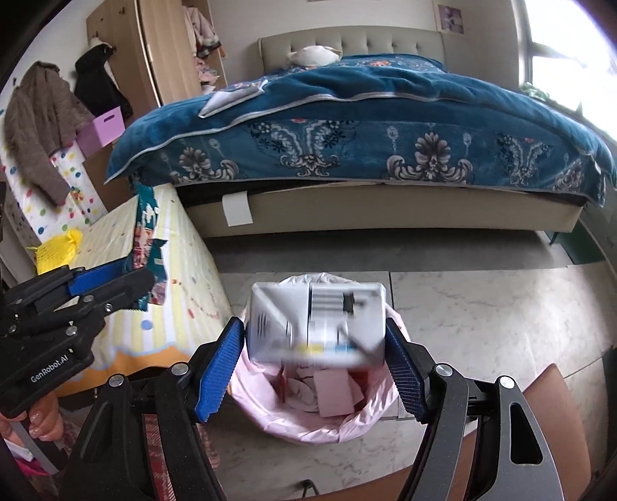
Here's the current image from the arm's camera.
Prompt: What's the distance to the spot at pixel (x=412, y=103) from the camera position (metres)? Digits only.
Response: 0.374

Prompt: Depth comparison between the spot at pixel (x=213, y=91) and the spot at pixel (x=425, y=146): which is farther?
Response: spot at pixel (x=213, y=91)

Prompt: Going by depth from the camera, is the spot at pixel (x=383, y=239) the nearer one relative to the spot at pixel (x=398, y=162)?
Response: No

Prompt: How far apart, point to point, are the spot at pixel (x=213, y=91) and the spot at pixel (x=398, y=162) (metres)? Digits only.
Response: 2.281

